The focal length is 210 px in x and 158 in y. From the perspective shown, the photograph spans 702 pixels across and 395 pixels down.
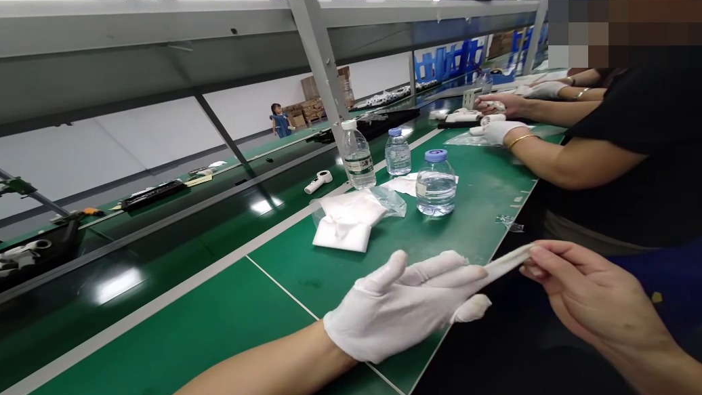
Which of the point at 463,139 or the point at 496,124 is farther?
the point at 463,139

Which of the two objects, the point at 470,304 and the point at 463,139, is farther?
the point at 463,139

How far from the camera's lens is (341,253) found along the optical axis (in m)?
0.389

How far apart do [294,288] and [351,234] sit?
0.486 ft

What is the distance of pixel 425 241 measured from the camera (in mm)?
395

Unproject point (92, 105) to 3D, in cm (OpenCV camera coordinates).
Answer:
(-87.7, -41.5, 58.8)

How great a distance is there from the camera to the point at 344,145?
1.705 ft

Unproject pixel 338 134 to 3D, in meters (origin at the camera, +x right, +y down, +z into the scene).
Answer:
(-0.033, -0.205, 0.530)

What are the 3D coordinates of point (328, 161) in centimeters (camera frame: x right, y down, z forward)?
(-12.2, -25.0, 111.1)

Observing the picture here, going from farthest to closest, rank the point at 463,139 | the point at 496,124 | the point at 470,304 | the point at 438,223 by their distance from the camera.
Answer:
the point at 463,139
the point at 496,124
the point at 438,223
the point at 470,304

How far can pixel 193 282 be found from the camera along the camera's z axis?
0.367 metres

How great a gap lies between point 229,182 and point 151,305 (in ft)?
2.774

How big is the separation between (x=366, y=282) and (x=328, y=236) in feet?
0.655

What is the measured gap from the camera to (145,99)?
2.401 feet

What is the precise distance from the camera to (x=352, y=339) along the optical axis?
0.614ft

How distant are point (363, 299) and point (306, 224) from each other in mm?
314

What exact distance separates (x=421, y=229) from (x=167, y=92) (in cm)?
115.7

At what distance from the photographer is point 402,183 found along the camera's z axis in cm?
58.5

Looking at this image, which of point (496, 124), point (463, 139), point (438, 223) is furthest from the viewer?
point (463, 139)

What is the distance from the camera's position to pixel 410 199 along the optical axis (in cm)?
50.5

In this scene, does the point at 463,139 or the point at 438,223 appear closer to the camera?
the point at 438,223

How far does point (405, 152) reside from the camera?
0.603 meters

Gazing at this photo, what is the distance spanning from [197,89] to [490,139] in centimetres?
114.9
